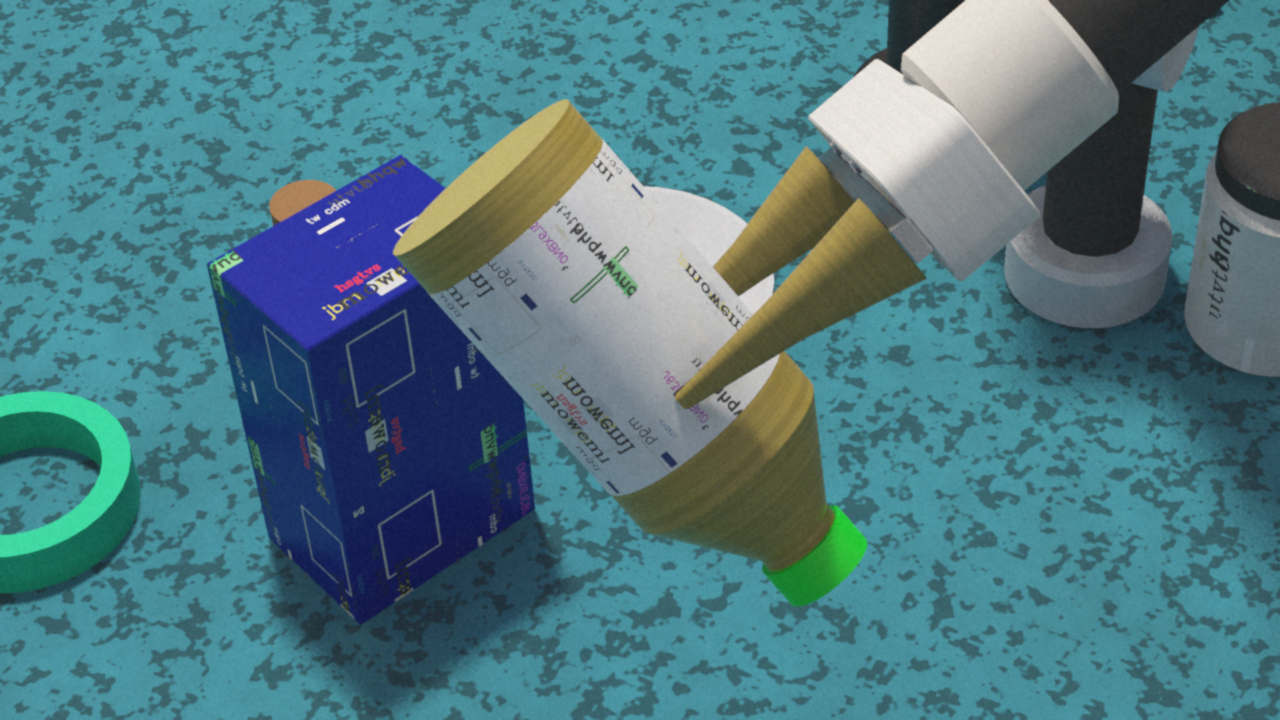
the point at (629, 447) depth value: 26.8 inches
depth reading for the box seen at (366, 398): 38.0 inches
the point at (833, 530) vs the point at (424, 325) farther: the point at (424, 325)
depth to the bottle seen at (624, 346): 26.4 inches
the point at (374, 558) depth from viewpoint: 40.3 inches
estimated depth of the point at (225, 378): 45.5 inches
